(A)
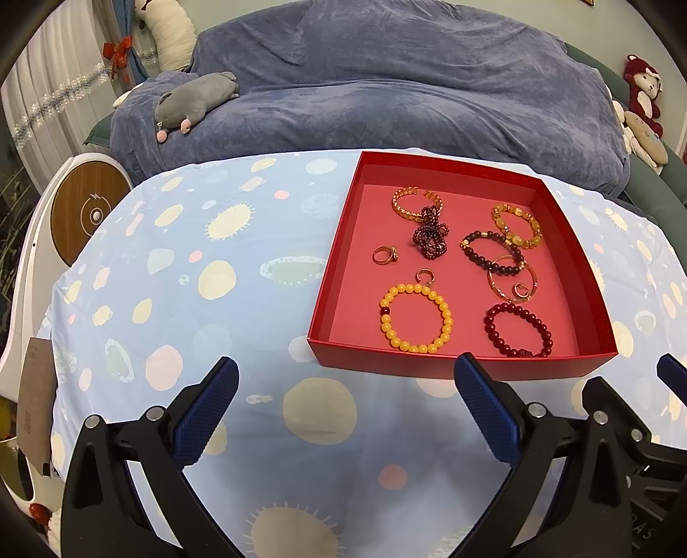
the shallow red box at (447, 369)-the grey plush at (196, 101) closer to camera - The shallow red box
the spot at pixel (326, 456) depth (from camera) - 14.9 cm
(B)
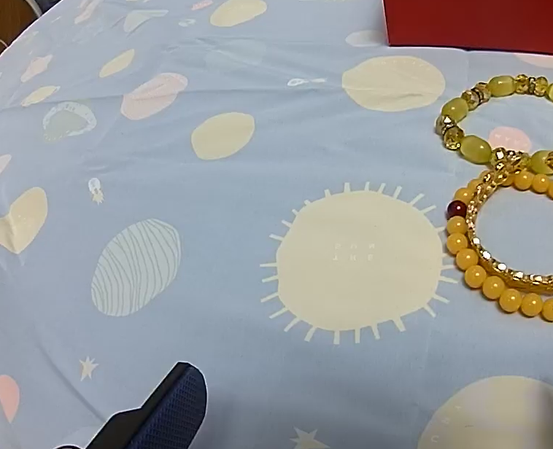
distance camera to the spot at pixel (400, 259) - 15.4 cm
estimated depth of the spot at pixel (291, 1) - 31.2 cm
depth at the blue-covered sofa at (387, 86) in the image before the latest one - 78.8 cm
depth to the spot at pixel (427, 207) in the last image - 16.3 cm
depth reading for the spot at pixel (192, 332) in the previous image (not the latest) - 21.3 cm
